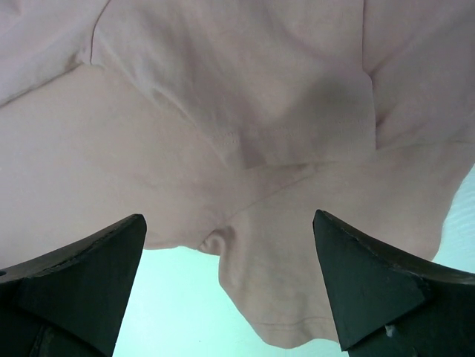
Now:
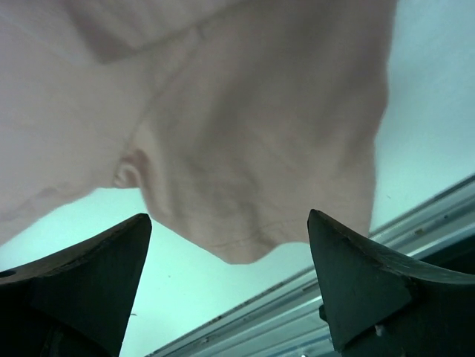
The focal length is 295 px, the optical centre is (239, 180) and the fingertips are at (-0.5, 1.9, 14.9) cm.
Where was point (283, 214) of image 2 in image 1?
[328, 312]
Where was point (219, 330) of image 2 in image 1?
out of view
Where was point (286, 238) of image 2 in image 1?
[322, 334]
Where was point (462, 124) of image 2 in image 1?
out of view
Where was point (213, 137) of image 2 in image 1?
[296, 236]
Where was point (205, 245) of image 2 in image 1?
[254, 320]
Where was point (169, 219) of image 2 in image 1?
[235, 290]
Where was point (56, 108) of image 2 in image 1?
[181, 180]
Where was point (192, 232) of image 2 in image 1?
[247, 306]
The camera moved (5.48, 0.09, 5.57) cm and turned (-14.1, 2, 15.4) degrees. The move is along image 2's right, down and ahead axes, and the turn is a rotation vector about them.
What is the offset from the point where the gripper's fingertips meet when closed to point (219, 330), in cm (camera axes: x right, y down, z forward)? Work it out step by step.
Match in image 1: out of view, so can't triangulate
Estimated depth ≈ 34.4 cm
Right of the camera = (x - centre x) * depth / focal length = (219 - 239) * 34.4 / 295 = -2.3 cm
Down from the camera = (y - centre y) * depth / focal length = (330 - 180) * 34.4 / 295 = 17.5 cm
From the fingertips = (right, down, depth) - fingertips = (-2.3, 17.5, 34.4) - (-0.5, 1.9, 14.9) = (-1.8, 15.6, 19.5) cm
Would closing now pinch that exact spot? no
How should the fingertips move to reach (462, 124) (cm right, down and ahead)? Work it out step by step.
Match in image 1: out of view, so can't triangulate
Estimated depth ≈ 15.6 cm
Right of the camera ≈ 12.0 cm
Down from the camera ≈ -3.0 cm
From the fingertips = (right, down, depth) - fingertips = (12.0, -3.0, 15.6) - (-0.5, 1.9, 14.9) = (12.5, -4.9, 0.7) cm
Would closing now pinch that exact spot? no
